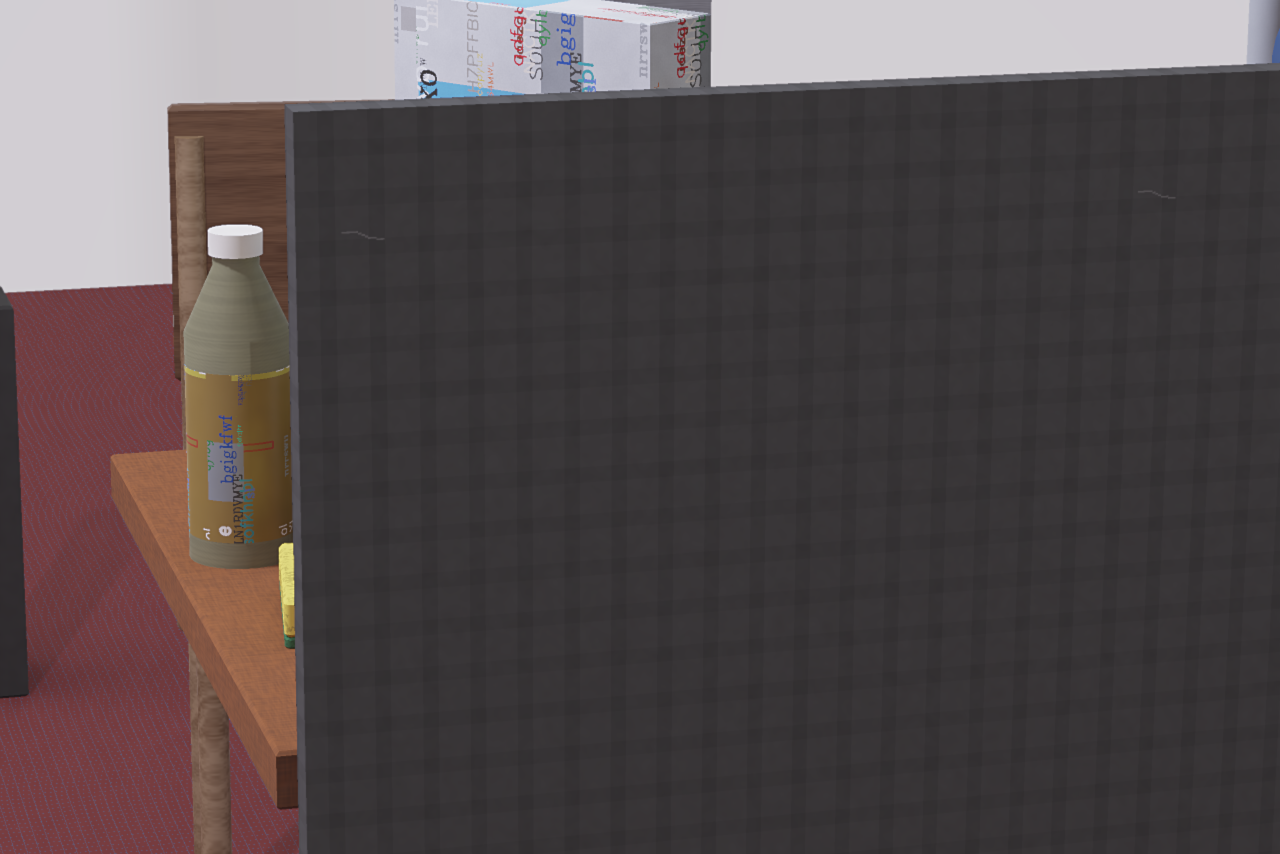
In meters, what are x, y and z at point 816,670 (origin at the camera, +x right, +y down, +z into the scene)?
(0.081, 0.111, 1.660)

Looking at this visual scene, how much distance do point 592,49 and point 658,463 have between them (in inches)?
16.47

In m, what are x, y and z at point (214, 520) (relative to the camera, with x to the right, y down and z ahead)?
(-0.237, 0.052, 2.023)

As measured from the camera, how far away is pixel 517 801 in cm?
163.4

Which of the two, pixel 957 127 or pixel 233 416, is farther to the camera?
pixel 233 416

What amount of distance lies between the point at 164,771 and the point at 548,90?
7.584 feet

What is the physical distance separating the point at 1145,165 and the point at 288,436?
587 mm

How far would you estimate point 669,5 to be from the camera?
3723 mm

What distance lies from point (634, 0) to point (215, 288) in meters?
1.761

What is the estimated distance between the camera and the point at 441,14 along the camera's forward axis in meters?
2.033

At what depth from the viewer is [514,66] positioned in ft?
6.580

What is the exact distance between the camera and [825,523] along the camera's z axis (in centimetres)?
164.3

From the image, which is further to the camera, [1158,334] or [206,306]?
[206,306]

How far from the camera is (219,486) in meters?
2.016

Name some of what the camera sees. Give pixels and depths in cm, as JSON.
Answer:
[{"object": "bottle", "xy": [237, 410], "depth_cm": 200.4}]

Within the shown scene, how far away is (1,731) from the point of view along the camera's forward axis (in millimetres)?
4304

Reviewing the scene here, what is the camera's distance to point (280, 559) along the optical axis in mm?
1961

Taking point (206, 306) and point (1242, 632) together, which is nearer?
point (1242, 632)
